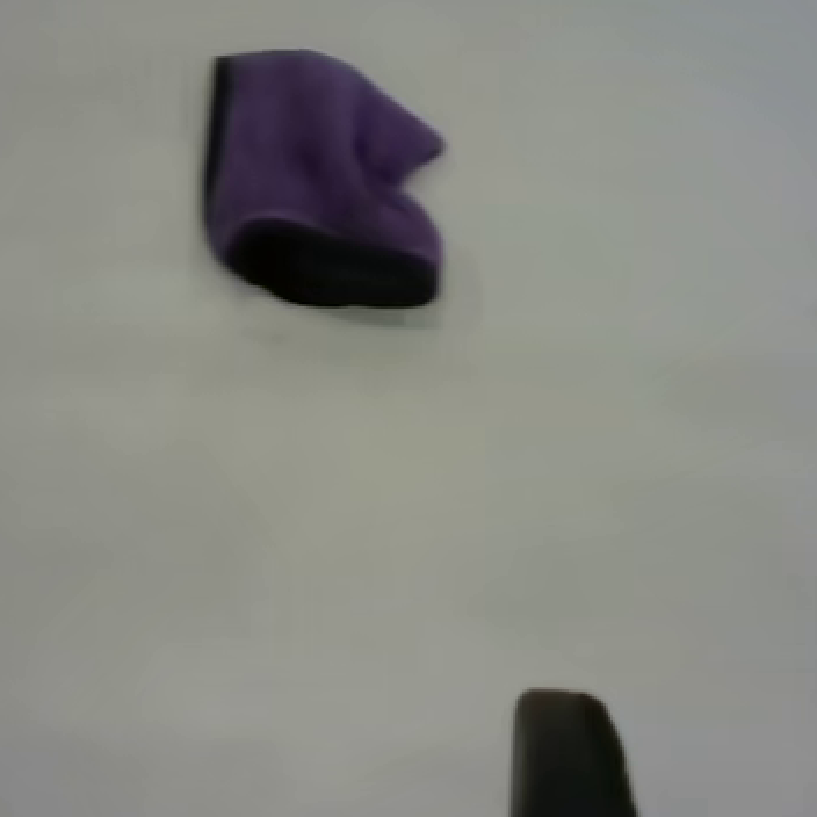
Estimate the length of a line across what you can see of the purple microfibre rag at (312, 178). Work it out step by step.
Physical span ~ 8.3 cm
Endpoints: (205, 177), (404, 180)
Span in pixels = sqrt((404 - 205)**2 + (180 - 177)**2) = 199 px
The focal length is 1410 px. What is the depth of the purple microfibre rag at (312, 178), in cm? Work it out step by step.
Distance from the camera = focal length * physical span / span in pixels = 1410 * 8.3 / 199 = 58.8 cm
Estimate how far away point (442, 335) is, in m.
0.556
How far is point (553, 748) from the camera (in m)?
0.111
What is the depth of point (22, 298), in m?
0.565
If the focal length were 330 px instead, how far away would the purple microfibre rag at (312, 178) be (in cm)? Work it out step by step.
Distance from the camera = focal length * physical span / span in pixels = 330 * 8.3 / 199 = 13.8 cm
